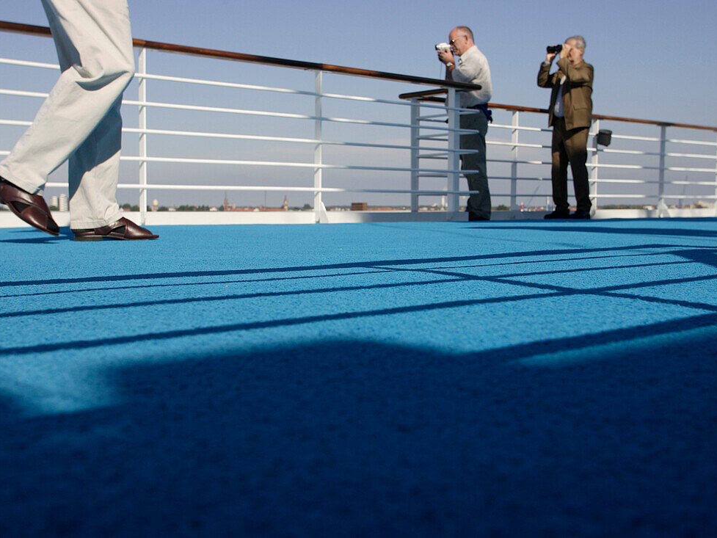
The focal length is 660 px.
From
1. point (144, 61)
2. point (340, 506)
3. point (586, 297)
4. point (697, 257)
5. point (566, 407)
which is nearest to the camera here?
point (340, 506)

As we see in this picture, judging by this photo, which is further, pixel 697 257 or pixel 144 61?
pixel 144 61

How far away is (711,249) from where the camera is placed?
189 centimetres

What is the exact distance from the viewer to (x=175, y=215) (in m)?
3.11

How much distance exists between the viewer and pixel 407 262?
4.96ft

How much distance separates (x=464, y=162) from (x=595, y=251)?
8.87 ft

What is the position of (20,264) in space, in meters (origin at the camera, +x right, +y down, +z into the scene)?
(-0.70, -0.01, 1.39)

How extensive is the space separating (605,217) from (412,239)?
3516 millimetres

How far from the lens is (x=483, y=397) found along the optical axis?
502mm

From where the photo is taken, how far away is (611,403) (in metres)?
0.49

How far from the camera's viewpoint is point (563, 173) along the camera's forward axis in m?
4.84

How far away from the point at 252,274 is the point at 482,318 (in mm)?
568

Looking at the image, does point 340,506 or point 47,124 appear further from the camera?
point 47,124

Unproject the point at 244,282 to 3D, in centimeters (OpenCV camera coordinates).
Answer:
(-20, 2, 114)

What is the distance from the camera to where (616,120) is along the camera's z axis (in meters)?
5.37

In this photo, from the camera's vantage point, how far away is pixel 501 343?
677mm

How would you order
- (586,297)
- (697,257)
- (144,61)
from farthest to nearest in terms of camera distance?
(144,61)
(697,257)
(586,297)

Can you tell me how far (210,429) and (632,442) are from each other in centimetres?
27

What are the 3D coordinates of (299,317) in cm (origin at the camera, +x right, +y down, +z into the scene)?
(-7, 6, 82)

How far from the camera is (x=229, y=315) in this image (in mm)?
828

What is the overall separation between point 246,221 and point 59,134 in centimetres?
170

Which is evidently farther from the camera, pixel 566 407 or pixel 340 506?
pixel 566 407

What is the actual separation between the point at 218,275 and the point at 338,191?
2399 millimetres
